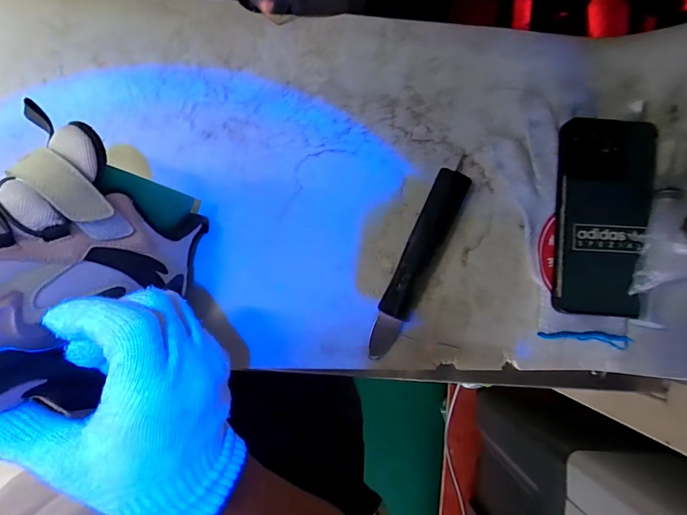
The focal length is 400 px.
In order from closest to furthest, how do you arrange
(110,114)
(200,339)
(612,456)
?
(200,339), (110,114), (612,456)

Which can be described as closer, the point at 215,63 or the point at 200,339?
the point at 200,339

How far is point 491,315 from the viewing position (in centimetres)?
35.3

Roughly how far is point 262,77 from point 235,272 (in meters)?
0.163

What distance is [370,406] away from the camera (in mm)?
1141

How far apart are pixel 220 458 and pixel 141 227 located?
15.5cm

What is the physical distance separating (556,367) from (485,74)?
0.870 ft

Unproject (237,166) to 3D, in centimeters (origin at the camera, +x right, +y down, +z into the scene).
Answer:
(-8.8, -7.5, 33.2)

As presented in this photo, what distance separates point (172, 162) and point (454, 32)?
265 mm

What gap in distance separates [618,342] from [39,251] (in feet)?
1.395

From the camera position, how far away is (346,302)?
334 millimetres

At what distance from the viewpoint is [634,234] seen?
33.3 cm

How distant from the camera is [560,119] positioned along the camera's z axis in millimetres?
349

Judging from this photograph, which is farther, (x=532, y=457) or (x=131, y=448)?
(x=532, y=457)

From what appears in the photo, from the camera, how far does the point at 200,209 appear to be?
1.078 feet

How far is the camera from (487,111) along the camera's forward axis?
34.9 cm

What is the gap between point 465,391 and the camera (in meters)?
1.005

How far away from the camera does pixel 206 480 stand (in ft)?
0.792

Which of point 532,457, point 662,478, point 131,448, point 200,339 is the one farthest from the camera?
point 532,457

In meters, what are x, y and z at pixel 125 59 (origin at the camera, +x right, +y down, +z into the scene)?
(-0.174, -0.159, 0.322)

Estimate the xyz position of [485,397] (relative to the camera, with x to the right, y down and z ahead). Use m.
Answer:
(0.324, 0.320, 0.917)

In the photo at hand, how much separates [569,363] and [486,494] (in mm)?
726

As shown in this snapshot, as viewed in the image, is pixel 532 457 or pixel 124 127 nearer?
pixel 124 127
